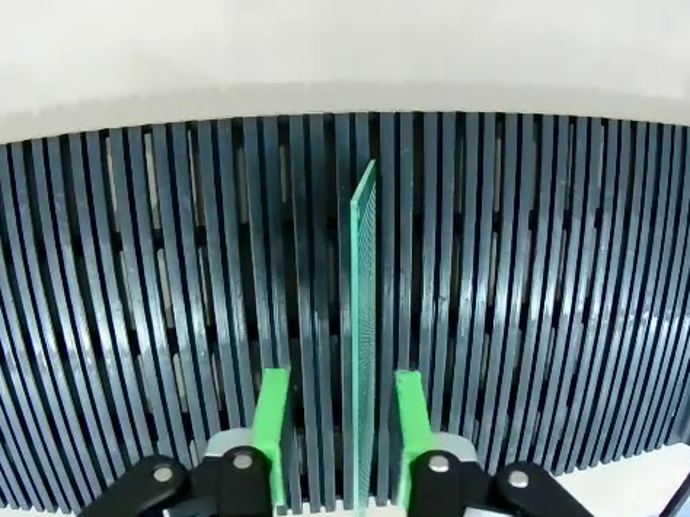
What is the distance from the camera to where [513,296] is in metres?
0.20

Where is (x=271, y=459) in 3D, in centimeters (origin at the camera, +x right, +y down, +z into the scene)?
(-1.7, 4.8, 11.7)

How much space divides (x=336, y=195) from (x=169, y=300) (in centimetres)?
7.6

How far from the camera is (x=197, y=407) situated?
0.20m

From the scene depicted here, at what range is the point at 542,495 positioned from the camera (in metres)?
0.10

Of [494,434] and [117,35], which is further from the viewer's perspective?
[494,434]

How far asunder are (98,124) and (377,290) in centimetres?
12.8

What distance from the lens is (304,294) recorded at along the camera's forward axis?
0.637 ft

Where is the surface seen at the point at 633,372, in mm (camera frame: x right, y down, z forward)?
(144, 56, 227)

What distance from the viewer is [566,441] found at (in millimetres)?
234

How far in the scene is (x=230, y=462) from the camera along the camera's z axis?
0.361 ft

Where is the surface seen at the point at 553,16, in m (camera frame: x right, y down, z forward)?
(0.089, -0.103, 0.193)

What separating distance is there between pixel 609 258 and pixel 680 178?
0.05 m

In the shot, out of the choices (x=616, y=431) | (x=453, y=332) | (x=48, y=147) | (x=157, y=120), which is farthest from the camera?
(x=616, y=431)

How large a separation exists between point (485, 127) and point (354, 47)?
5.8cm

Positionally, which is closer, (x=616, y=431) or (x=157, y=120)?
(x=157, y=120)

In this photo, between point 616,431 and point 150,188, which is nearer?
point 150,188

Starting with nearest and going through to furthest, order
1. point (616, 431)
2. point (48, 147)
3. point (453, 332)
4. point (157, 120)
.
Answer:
point (48, 147)
point (157, 120)
point (453, 332)
point (616, 431)

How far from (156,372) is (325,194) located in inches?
3.88

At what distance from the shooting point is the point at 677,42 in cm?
20.2

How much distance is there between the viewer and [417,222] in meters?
0.19

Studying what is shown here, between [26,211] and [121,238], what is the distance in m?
0.04

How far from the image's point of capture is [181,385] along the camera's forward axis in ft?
0.67
